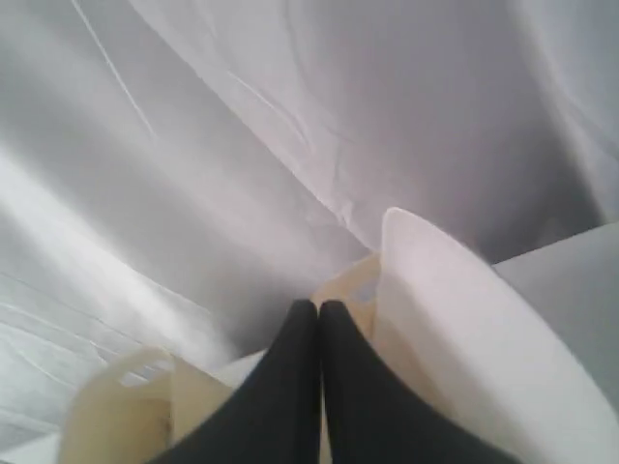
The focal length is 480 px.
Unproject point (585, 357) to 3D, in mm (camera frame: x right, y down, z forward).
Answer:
(244, 128, 423)

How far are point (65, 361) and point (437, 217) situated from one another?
0.50 metres

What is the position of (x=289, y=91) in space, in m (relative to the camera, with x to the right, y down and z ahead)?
(-0.018, -0.115, 0.454)

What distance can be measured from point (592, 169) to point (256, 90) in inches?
14.86

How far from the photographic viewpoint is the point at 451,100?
47.5cm

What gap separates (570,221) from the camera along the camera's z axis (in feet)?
1.90

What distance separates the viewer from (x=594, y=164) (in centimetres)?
52.8

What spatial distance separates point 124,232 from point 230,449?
0.51 metres

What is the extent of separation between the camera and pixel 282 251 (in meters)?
0.58

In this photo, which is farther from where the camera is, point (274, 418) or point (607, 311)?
point (607, 311)

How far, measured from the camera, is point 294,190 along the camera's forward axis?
53.5 cm

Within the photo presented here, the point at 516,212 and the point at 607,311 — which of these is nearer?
the point at 607,311

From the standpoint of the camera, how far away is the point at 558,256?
47.6 cm

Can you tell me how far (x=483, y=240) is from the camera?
0.60m

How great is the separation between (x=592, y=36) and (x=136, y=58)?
40.5cm

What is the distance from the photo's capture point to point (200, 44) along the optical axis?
1.385ft

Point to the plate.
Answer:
[465, 339]

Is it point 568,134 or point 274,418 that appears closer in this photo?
point 274,418
